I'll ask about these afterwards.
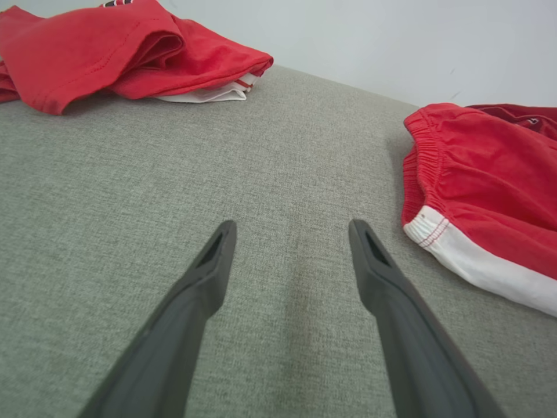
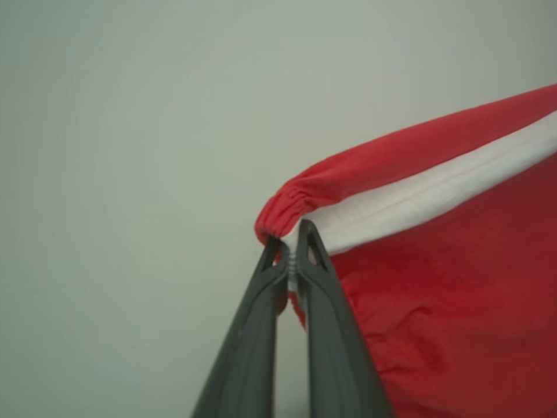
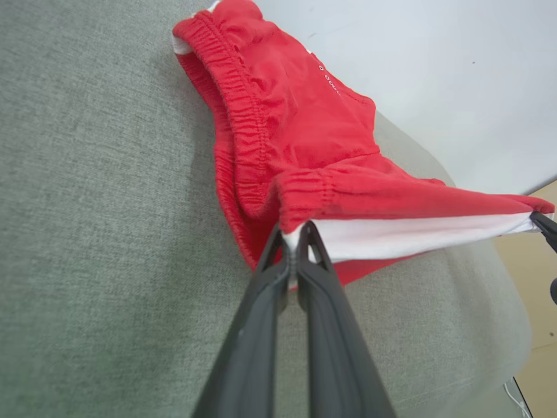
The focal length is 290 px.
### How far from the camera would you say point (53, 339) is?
Around 9.6 centimeters

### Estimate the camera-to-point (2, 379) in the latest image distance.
Around 8.4 centimeters

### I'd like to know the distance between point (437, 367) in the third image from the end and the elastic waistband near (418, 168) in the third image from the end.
Around 15.4 centimeters

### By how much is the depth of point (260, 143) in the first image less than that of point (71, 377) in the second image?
13.7 centimeters

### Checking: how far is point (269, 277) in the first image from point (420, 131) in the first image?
Around 15.7 centimeters

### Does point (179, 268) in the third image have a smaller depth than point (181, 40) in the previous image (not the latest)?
Yep

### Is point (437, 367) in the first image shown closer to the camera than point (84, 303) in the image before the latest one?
Yep

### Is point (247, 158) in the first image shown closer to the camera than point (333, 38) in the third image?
Yep

